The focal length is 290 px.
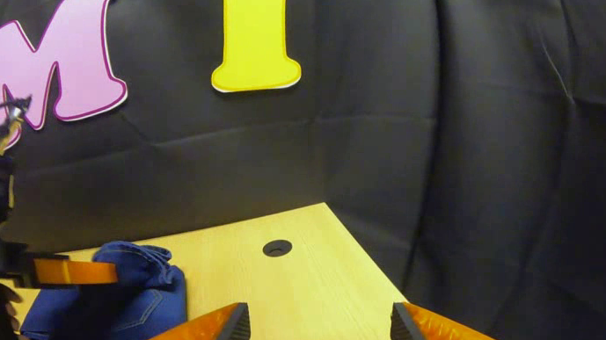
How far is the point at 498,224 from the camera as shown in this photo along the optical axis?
17.49 inches

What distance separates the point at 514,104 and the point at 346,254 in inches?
17.16

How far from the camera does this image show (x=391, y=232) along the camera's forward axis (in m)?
0.640

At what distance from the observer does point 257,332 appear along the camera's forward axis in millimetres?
311

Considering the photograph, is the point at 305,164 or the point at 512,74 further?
the point at 305,164

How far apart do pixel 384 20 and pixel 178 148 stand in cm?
49.2

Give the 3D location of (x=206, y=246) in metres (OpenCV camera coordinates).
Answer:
(-0.198, 0.174, 0.527)

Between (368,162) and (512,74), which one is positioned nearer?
(512,74)

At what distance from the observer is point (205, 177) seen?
53.6 centimetres

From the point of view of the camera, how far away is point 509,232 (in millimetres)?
426

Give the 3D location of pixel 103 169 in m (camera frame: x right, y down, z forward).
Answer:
(-0.388, -0.009, 0.448)

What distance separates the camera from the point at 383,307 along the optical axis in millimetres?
328

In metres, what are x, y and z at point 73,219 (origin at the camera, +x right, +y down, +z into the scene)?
(-0.512, 0.112, 0.460)

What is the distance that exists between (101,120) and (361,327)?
0.564 meters

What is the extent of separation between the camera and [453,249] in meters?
0.535

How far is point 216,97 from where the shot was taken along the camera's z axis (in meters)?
0.474

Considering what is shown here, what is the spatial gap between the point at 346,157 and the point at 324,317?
1.213ft

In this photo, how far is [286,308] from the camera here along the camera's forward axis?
352mm

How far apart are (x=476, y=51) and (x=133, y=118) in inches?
25.42

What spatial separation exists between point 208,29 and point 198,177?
0.319 m

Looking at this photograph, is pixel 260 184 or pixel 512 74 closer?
pixel 512 74
